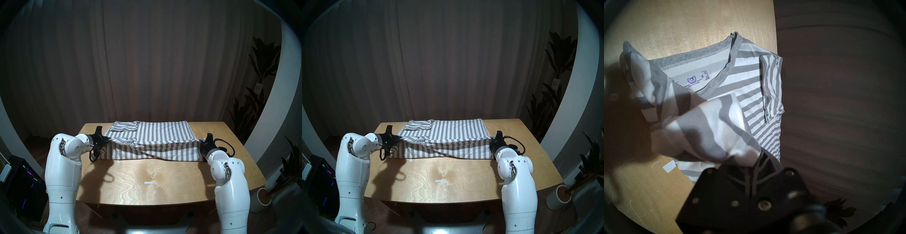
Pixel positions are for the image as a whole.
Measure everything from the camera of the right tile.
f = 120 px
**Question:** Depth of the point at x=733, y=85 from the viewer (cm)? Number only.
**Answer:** 22.6

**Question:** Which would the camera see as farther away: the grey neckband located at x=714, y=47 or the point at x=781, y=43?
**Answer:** point at x=781, y=43

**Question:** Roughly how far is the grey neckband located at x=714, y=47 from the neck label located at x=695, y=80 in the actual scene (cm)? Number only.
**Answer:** 6.3

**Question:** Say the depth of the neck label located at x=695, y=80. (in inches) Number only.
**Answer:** 6.4

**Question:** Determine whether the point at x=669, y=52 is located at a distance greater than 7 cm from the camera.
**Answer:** Yep.

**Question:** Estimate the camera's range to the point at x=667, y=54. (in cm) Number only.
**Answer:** 12.5

